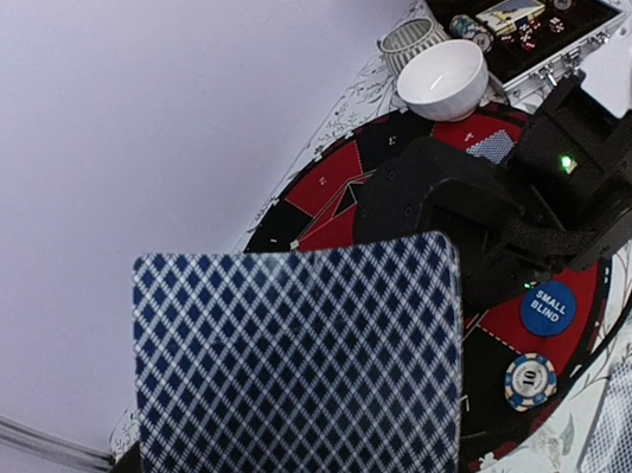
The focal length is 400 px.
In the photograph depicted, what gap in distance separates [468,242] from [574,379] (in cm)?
17.5

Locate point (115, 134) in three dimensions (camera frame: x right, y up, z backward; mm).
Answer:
(-265, 135, -480)

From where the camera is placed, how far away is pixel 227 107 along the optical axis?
564 millimetres

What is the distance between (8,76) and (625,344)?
694 millimetres

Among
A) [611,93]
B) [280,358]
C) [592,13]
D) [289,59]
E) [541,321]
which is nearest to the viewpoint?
[280,358]

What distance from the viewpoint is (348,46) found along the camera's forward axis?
26.05 inches

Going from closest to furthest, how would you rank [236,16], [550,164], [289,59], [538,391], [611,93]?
1. [611,93]
2. [550,164]
3. [538,391]
4. [236,16]
5. [289,59]

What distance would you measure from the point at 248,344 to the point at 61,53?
1.732ft

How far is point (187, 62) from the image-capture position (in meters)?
0.510

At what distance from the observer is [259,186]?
0.633 m

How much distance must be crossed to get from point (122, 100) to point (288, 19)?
11.48 inches

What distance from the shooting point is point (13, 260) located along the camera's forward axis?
434 mm

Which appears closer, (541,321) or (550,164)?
(550,164)

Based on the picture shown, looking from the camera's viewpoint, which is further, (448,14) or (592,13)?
(448,14)

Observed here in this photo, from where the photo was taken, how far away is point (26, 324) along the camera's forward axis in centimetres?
46.0

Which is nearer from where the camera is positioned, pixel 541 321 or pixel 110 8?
pixel 541 321

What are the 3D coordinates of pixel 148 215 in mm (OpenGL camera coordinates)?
(-235, 29, -536)

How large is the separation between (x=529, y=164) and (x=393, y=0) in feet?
2.120

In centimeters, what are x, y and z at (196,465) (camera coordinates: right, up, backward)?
(-1.9, -3.9, -5.8)

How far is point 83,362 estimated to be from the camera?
52.4cm

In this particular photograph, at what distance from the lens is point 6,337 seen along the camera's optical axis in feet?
1.456

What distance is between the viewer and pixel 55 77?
1.348 feet

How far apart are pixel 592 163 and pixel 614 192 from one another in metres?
0.020
